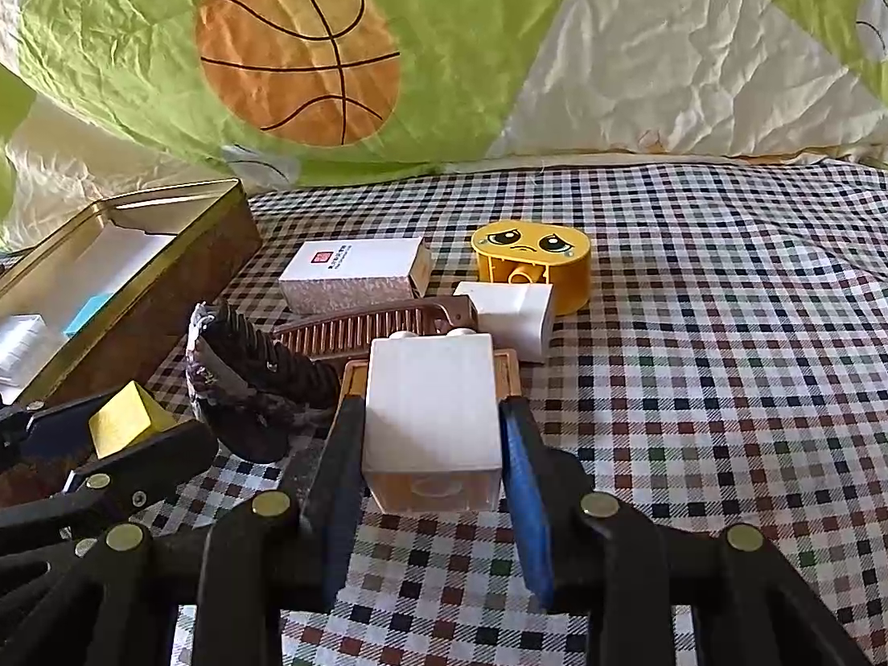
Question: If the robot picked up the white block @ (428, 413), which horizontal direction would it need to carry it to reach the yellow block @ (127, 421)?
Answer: left

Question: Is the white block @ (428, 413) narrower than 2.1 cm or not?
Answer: no

